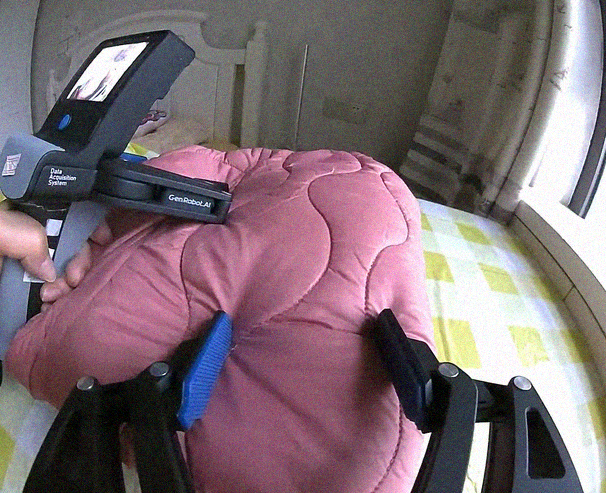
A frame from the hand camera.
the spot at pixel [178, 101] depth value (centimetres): 93.9
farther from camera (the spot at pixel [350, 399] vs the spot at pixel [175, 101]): spot at pixel [175, 101]
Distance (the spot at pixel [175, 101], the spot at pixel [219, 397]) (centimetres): 119.7
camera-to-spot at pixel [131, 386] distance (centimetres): 6.4
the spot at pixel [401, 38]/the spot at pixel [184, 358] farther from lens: spot at pixel [401, 38]
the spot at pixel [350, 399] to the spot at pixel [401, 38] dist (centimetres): 105.1
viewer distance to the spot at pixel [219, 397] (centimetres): 8.8
